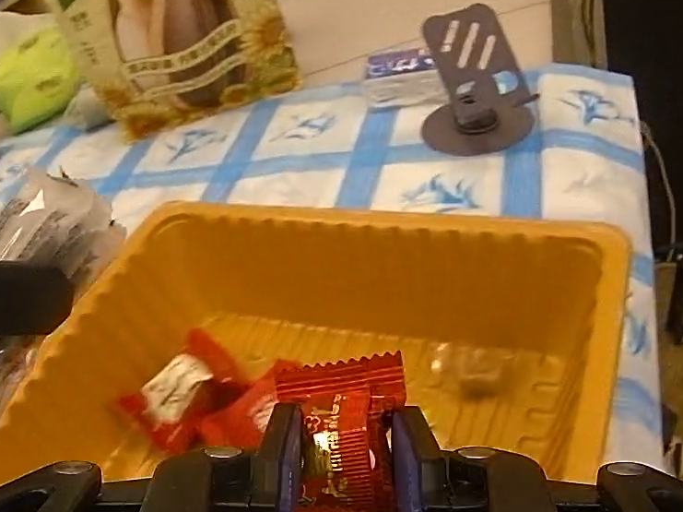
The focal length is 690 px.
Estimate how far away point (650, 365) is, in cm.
33.7
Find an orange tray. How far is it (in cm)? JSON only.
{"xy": [309, 287], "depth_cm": 38.5}
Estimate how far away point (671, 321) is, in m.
0.700
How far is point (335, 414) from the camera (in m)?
0.141
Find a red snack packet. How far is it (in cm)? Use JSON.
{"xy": [196, 383], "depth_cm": 34.3}
